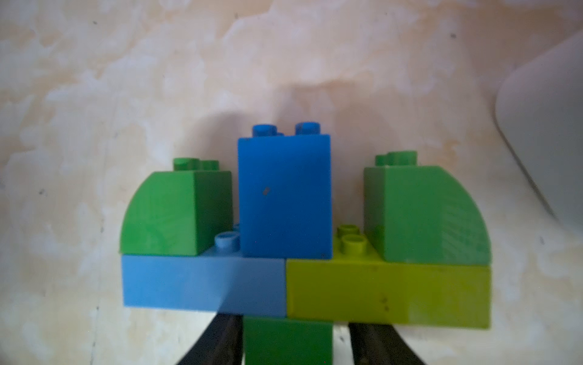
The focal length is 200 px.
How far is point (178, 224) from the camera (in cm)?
7.3
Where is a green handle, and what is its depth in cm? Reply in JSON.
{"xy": [287, 344], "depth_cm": 6.9}
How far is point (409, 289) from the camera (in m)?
0.064
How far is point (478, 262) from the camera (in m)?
0.063
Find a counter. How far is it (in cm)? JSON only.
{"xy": [95, 79], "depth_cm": 11.3}
